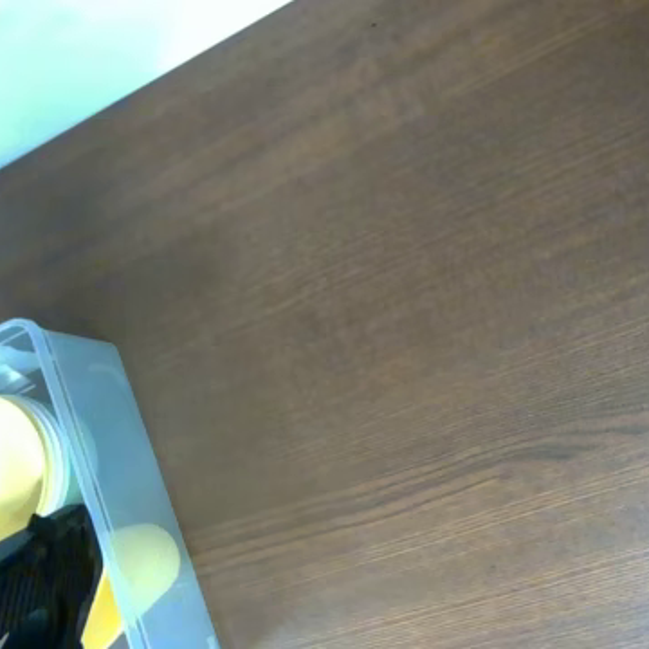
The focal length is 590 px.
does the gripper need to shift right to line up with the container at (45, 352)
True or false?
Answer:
False
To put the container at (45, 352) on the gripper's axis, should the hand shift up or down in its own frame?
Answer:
down
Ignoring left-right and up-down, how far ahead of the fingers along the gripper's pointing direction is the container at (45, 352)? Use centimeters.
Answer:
29.1
